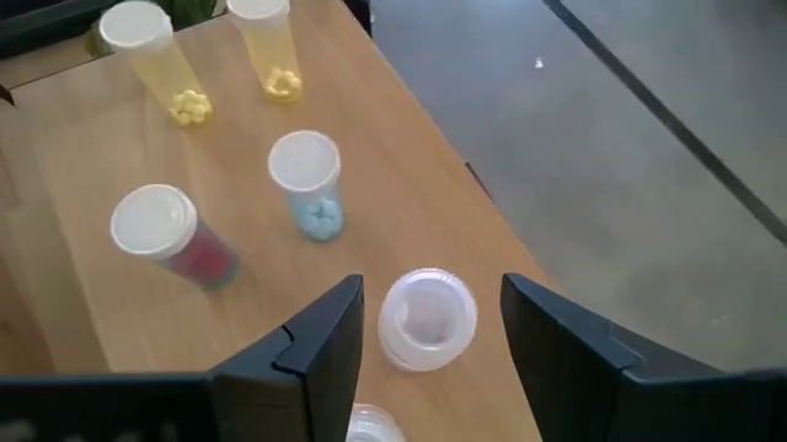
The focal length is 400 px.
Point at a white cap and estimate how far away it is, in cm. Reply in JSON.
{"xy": [431, 312], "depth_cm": 13.3}
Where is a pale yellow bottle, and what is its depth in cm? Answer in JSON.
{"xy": [135, 25], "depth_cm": 16.6}
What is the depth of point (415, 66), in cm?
147.1
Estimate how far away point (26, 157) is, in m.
0.359
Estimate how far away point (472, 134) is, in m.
1.378
